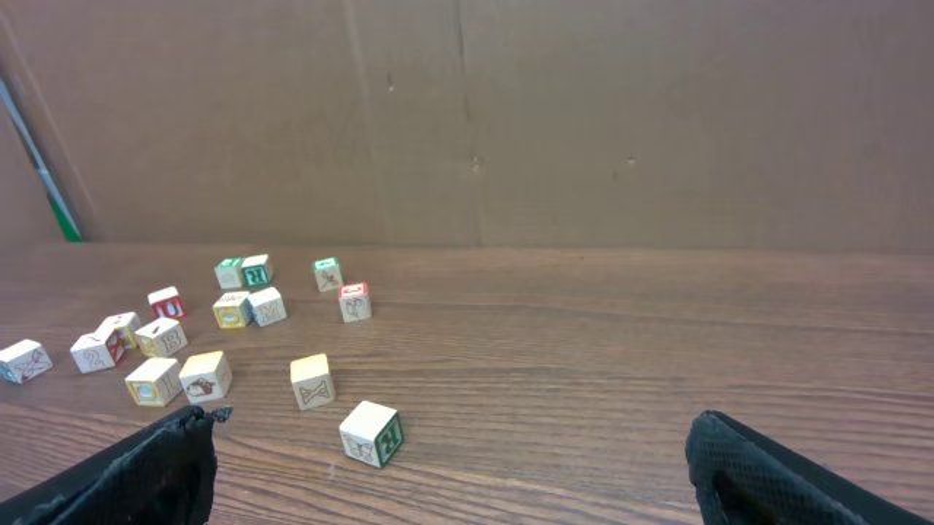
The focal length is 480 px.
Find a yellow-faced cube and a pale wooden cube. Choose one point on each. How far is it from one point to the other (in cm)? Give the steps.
Yellow-faced cube: pixel (231, 306), depth: about 51.1 cm
Pale wooden cube: pixel (371, 428), depth: about 31.9 cm
Difference in the image plane: about 19.9 cm
Depth difference = 51.1 - 31.9 = 19.2 cm
Distance = sqrt(difference in the image plane^2 + depth difference^2) = sqrt(19.9^2 + 19.2^2) = 27.7 cm
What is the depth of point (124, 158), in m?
0.83
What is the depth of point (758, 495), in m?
0.07
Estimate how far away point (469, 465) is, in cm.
31.9
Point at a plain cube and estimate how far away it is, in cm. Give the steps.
Position in the image: (206, 378)
Opposite edges: (201, 354), (210, 400)
Apparent span = sqrt((210 - 201)^2 + (400 - 354)^2) = 47 px
Physical span: about 4.1 cm
Depth = focal length * physical span / apparent span = 480 * 4.1 / 47 = 41.9 cm
